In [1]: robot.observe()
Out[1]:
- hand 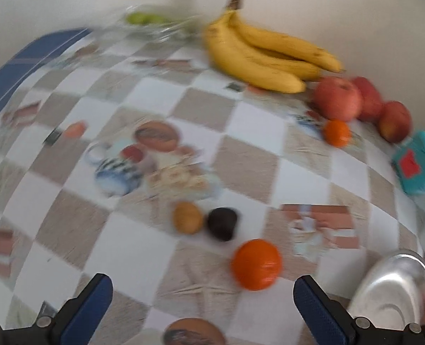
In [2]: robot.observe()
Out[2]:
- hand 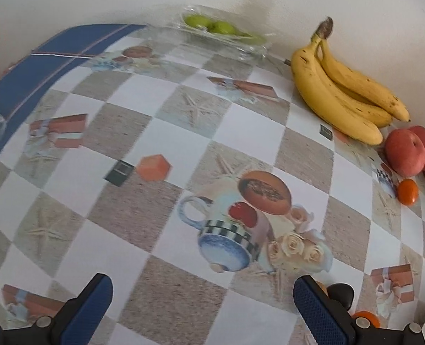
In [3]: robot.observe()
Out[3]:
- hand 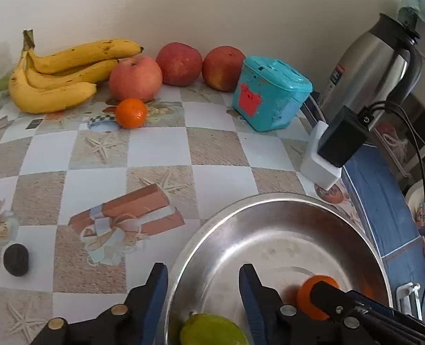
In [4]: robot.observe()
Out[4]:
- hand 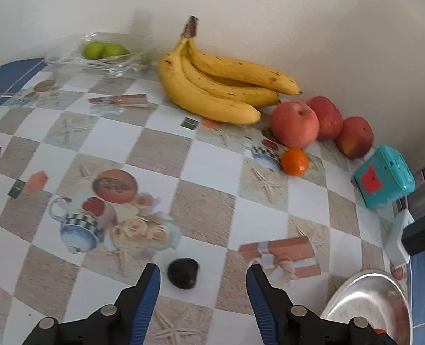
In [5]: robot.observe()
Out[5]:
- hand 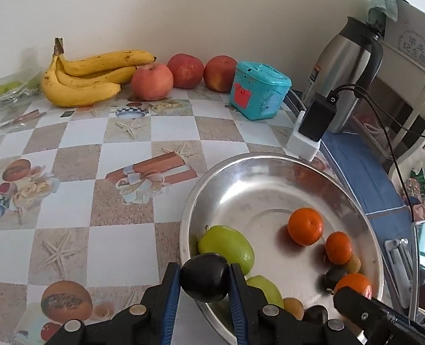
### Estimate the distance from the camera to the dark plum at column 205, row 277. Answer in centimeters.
10.0 cm.

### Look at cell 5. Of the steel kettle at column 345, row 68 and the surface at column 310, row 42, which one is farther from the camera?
The surface at column 310, row 42.

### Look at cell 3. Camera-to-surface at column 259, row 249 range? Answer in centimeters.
18.2 cm.

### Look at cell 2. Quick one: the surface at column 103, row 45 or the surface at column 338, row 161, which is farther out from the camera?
The surface at column 103, row 45.

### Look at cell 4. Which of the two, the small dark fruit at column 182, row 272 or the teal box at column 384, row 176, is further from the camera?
The teal box.

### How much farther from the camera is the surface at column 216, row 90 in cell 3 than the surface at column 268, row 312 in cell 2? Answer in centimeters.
20.3 cm.

